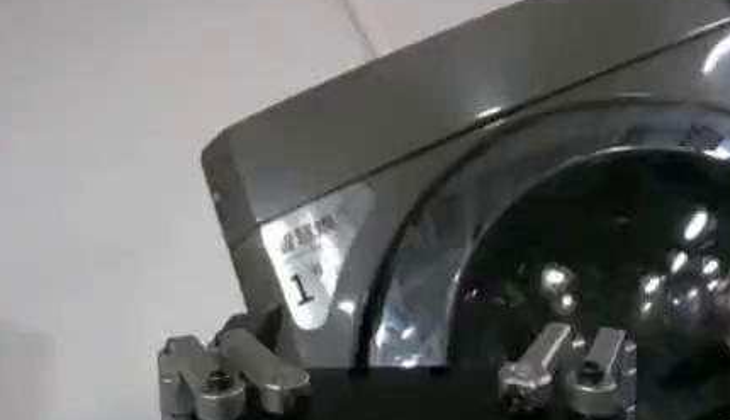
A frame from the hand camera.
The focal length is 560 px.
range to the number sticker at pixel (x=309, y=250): 58 centimeters.
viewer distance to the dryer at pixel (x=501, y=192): 54 centimeters.
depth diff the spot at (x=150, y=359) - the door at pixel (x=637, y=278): 69 centimeters.
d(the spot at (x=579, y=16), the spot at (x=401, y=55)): 22 centimeters.
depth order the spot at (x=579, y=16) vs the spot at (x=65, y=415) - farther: The spot at (x=65, y=415).
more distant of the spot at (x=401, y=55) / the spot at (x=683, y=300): The spot at (x=401, y=55).
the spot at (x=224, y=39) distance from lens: 165 centimeters.
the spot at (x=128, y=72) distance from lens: 162 centimeters.
